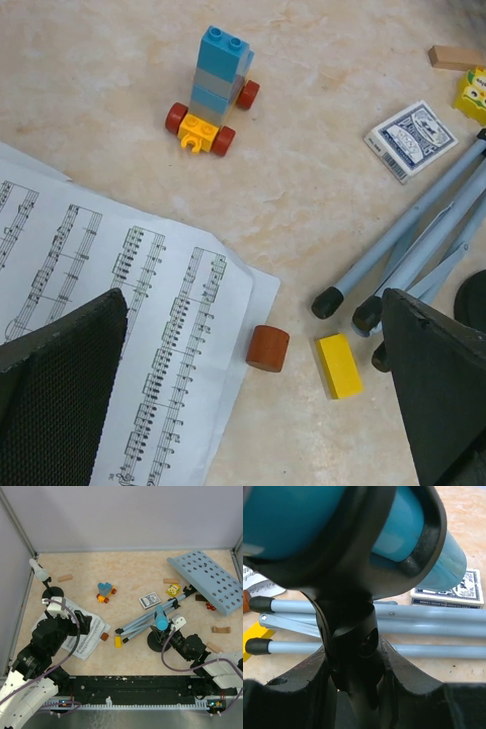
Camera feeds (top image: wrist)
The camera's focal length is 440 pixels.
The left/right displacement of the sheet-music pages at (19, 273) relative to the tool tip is 173 mm left.
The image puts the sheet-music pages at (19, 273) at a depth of 320 mm.
